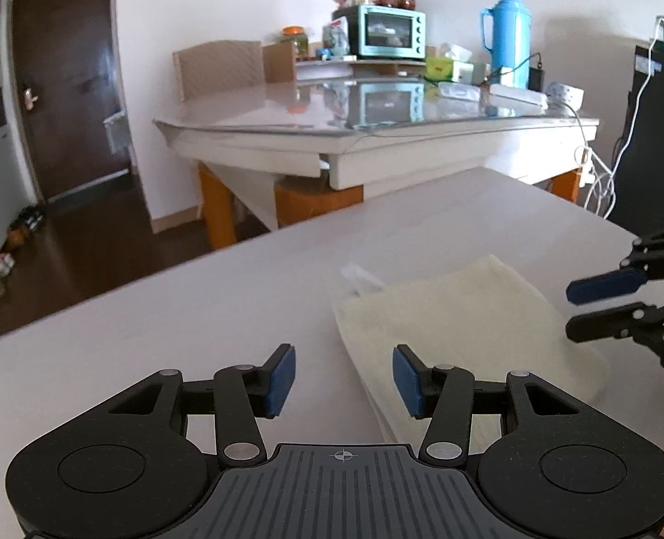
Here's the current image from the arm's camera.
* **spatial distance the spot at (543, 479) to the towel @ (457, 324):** 19.3 cm
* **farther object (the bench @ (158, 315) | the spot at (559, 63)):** the spot at (559, 63)
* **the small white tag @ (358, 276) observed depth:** 28.7 cm
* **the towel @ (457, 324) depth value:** 22.8 cm
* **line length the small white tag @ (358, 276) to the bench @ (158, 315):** 17.0 cm
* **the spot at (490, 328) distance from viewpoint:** 22.2 cm
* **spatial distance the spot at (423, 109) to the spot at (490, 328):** 36.7 cm
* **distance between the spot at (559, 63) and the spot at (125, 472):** 171.4 cm
